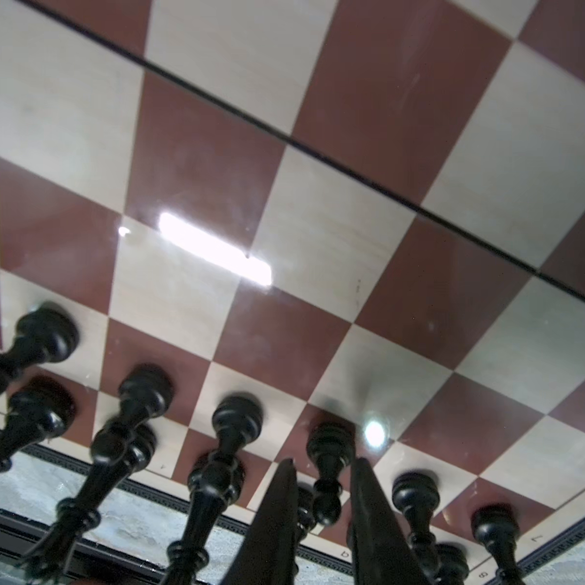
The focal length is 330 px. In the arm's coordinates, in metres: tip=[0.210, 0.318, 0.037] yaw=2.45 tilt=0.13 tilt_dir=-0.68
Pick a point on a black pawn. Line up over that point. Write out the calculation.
Black pawn: at (329, 444)
Spot straight below the gripper: (320, 461)
Error right in the picture ~ 0.002 m
Error up in the picture ~ 0.002 m
Picture right, in the arm's axes = (cos(yaw), sin(yaw)) = (cos(2.45), sin(2.45)) = (-0.770, 0.638)
Picture up, in the arm's axes = (-sin(yaw), cos(yaw)) = (-0.638, -0.770)
Move = error right * picture right + error up * picture up = 0.002 * (-0.770, 0.638) + 0.002 * (-0.638, -0.770) = (-0.003, 0.000) m
Target = tip + move = (0.210, 0.318) + (-0.003, 0.000) = (0.207, 0.318) m
Length of the move = sqrt((-0.003)**2 + 0.000**2) = 0.003 m
Lined up to begin with (within 0.02 m)? 0.003 < 0.02, so yes
